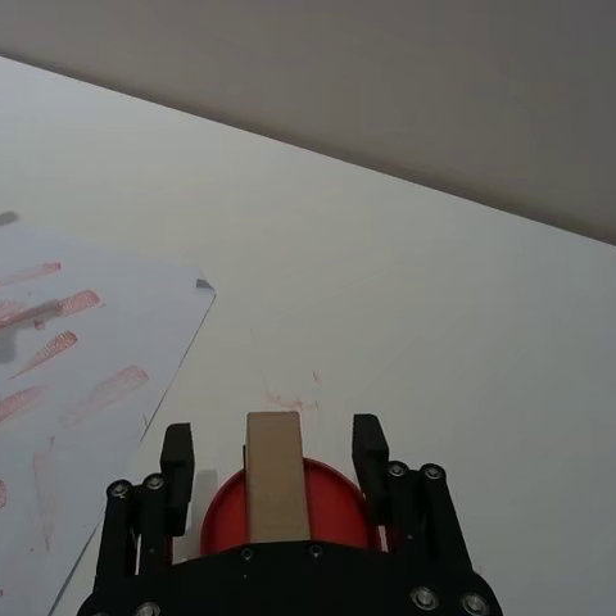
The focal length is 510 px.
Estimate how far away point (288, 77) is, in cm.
35.7
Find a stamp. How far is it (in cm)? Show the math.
Position in the image: (276, 476)
Edges: (245, 478), (304, 474)
Size in pixels = sqrt((304 - 245)^2 + (478 - 474)^2) = 59 px
True size: about 1.8 cm
Distance = focal length * true size / size in pixels = 510 * 1.8 / 59 = 15.6 cm
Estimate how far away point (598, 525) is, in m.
0.206
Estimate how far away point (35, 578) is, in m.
0.185
